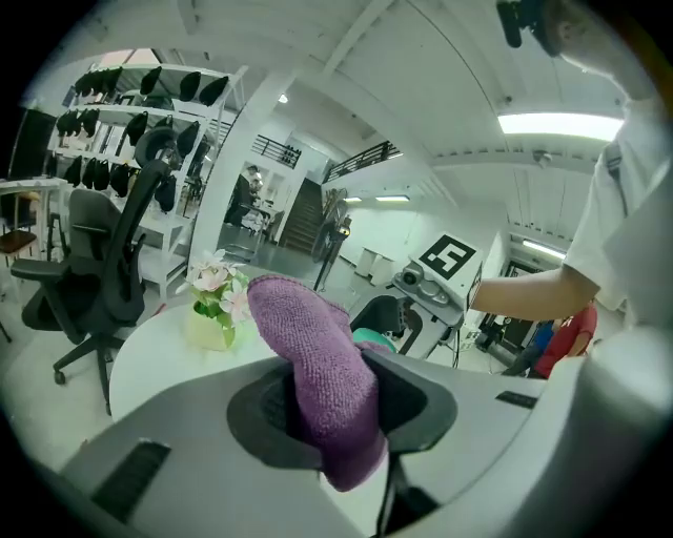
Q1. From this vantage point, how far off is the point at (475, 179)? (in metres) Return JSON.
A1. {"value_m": 1.9}

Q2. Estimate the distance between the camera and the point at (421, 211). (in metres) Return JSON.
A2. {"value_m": 3.6}

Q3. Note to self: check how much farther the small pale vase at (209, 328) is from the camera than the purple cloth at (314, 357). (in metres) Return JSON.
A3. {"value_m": 0.2}

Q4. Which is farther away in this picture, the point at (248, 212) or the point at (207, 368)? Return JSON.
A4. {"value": "point at (248, 212)"}

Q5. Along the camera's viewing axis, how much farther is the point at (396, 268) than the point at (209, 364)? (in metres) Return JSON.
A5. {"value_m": 3.6}

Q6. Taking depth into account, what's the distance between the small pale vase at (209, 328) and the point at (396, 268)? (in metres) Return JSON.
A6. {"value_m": 4.0}

